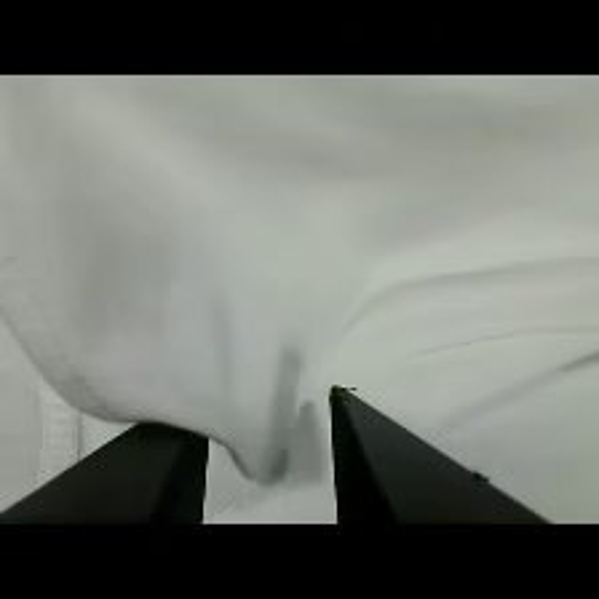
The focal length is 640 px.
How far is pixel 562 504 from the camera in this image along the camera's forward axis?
0.851ft
